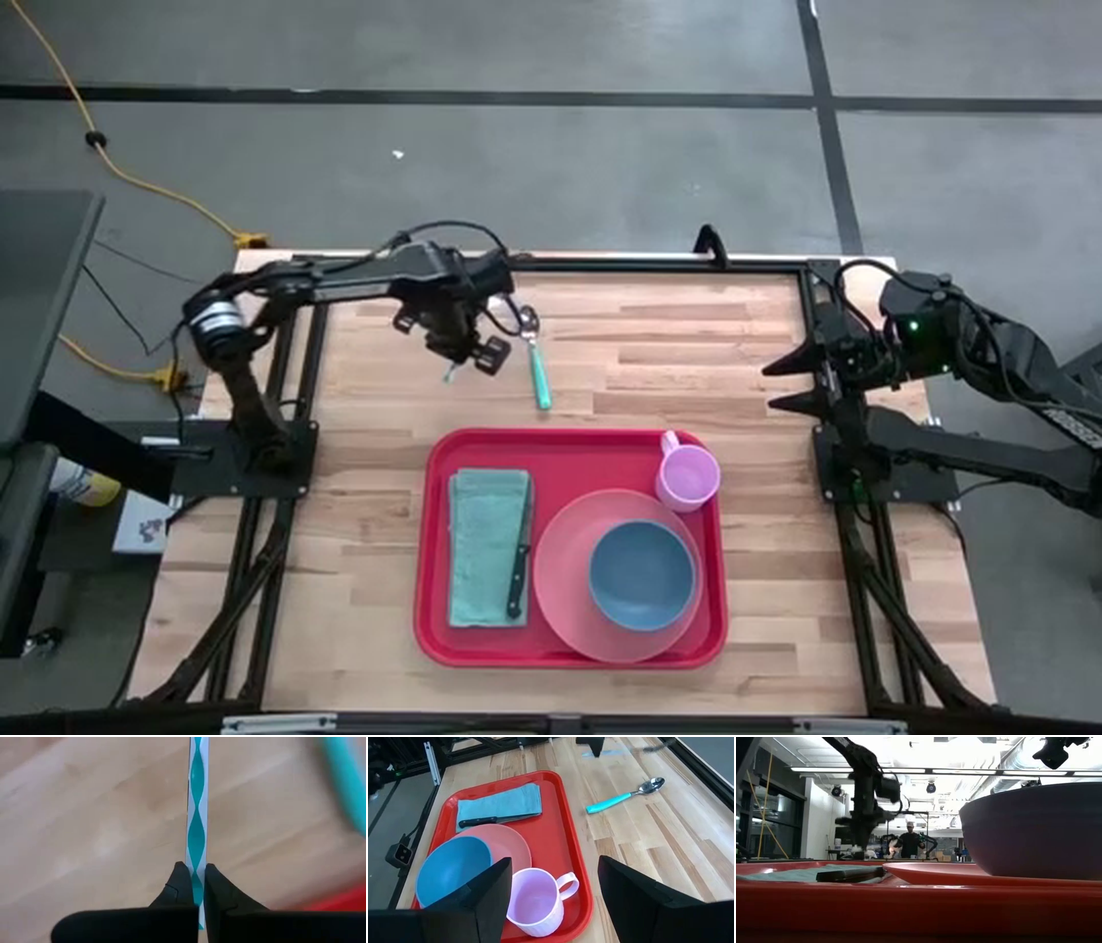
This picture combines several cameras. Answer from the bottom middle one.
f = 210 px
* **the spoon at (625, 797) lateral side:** right
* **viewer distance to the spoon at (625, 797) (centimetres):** 48.0
